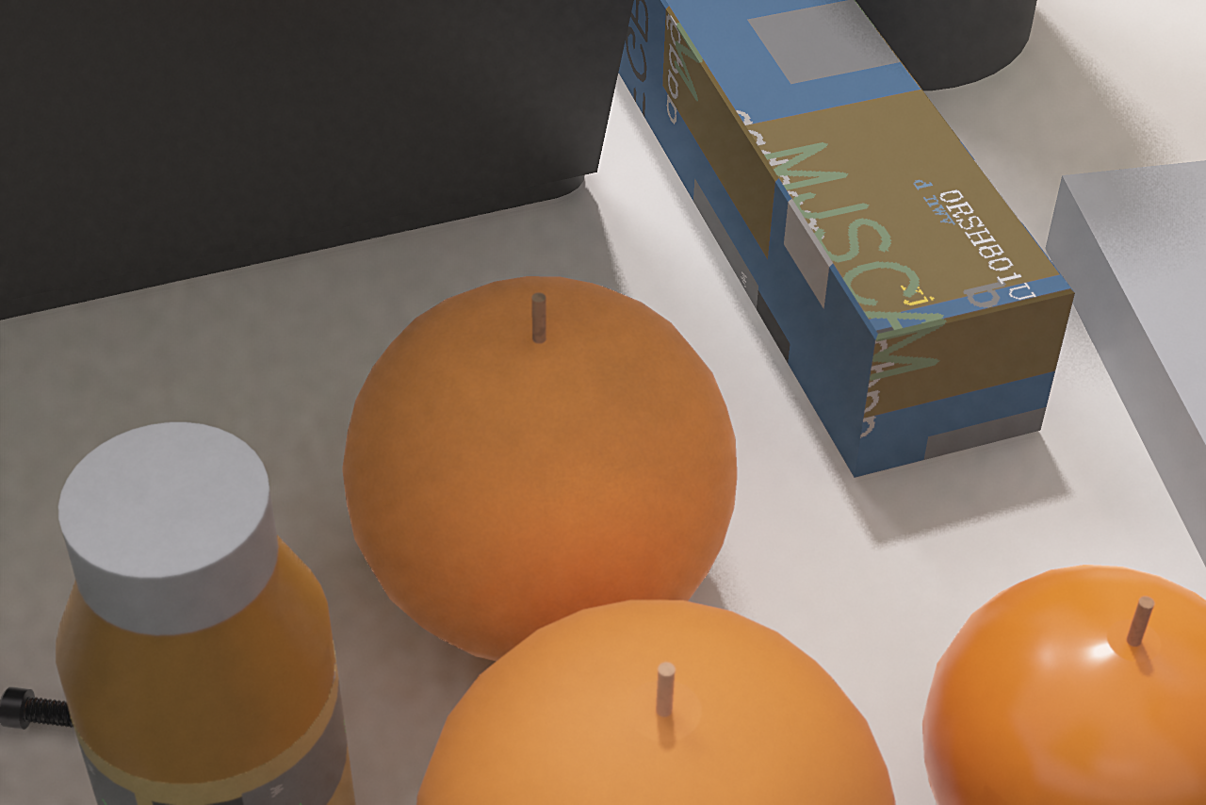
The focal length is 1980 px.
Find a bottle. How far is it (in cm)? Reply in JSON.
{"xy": [194, 631], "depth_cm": 28.5}
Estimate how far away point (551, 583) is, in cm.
35.0
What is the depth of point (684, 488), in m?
0.36
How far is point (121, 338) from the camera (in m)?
0.46
